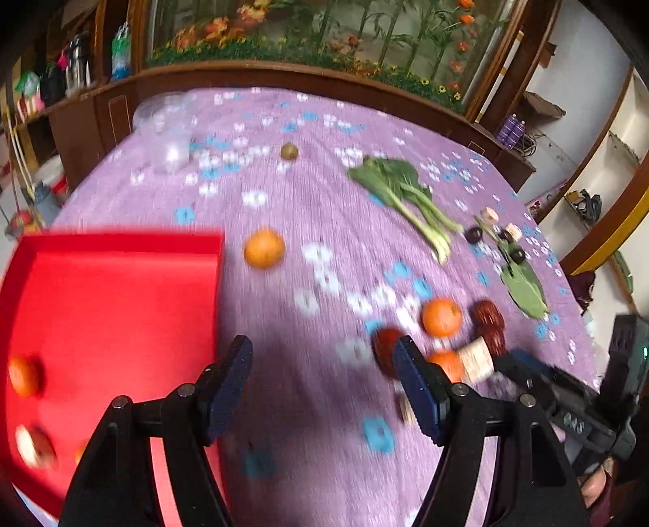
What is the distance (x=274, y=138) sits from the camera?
33.2 centimetres

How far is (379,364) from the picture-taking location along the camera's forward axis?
0.579ft

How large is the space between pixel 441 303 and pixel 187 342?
20.1 centimetres

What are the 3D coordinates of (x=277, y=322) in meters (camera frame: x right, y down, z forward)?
(-0.034, 0.037, 0.181)

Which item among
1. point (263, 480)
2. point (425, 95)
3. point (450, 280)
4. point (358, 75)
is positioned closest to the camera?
point (263, 480)

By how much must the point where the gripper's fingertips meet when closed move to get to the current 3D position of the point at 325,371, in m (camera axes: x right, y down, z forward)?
(0.002, 0.035, 0.037)

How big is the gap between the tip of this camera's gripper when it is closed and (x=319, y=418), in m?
0.065

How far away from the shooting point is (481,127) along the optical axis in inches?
44.47

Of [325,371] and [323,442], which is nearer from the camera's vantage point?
[323,442]

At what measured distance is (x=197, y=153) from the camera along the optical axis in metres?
0.277

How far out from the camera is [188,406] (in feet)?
0.204

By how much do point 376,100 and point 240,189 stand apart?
3.691ft

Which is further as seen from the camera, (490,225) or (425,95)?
(425,95)

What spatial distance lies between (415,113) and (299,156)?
1132 mm

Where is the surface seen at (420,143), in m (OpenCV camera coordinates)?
(0.215, -0.288, 0.470)

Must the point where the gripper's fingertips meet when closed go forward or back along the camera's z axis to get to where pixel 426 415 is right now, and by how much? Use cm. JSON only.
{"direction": "back", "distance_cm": 5.9}

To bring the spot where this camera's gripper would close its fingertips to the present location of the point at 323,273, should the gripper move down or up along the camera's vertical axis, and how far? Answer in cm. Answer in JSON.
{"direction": "up", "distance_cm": 3.5}

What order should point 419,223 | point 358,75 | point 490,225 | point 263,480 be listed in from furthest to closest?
point 358,75 → point 490,225 → point 419,223 → point 263,480

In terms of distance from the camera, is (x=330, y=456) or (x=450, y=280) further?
(x=450, y=280)

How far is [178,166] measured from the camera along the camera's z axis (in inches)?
9.83

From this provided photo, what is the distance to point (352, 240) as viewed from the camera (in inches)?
9.63

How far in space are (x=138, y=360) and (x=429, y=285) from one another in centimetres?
26.2

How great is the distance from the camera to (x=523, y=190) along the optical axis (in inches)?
49.83

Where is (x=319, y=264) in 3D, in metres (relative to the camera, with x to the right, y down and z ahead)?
(-0.004, -0.008, 0.220)

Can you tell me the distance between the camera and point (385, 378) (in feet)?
0.570

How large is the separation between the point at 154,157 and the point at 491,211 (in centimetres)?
50.7
